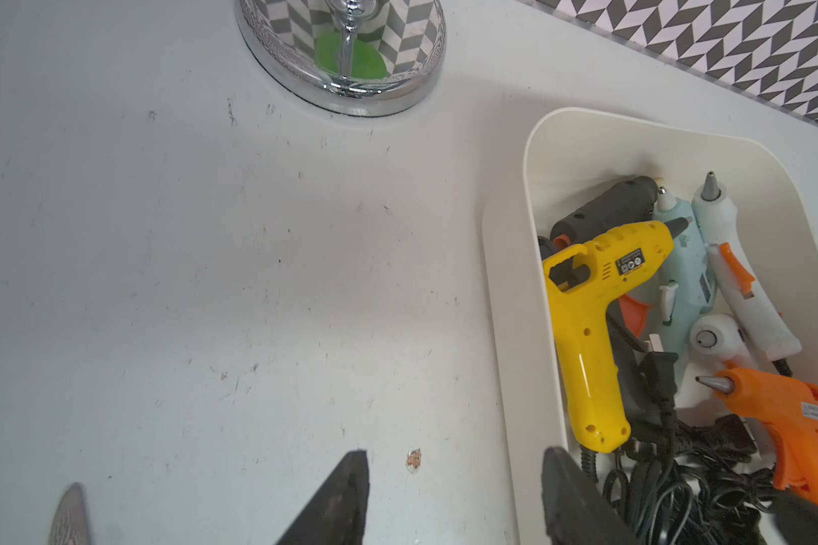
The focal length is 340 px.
- fingertips → the orange glue gun at <783, 413>: 25.4 centimetres
